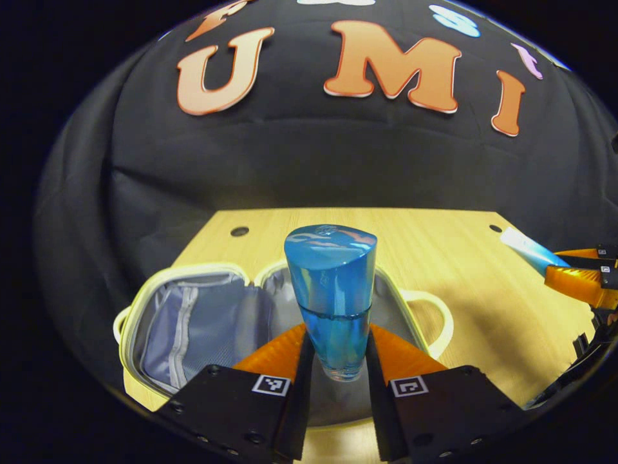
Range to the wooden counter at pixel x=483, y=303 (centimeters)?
approx. 28.1 centimeters
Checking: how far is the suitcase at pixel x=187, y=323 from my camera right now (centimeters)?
approx. 25.8 centimeters
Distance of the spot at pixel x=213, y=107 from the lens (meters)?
approx. 0.413 meters
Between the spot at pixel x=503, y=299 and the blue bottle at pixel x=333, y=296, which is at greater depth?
the spot at pixel x=503, y=299
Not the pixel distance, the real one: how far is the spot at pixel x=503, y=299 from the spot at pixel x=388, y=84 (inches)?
approx. 25.8 inches
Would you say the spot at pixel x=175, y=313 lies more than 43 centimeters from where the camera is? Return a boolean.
false
